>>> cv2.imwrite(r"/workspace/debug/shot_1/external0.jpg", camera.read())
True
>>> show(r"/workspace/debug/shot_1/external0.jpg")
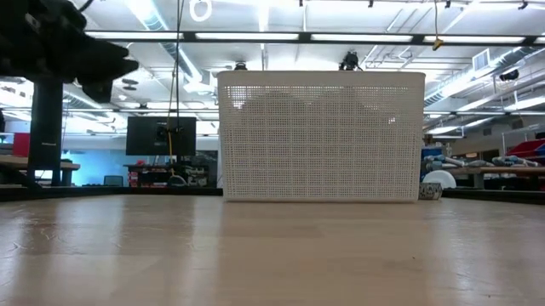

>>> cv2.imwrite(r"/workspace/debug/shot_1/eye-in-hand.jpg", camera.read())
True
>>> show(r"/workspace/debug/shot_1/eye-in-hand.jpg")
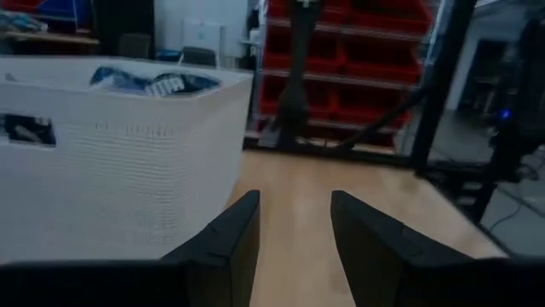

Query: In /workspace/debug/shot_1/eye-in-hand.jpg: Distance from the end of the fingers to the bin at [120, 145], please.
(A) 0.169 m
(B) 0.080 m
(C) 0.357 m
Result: (A) 0.169 m
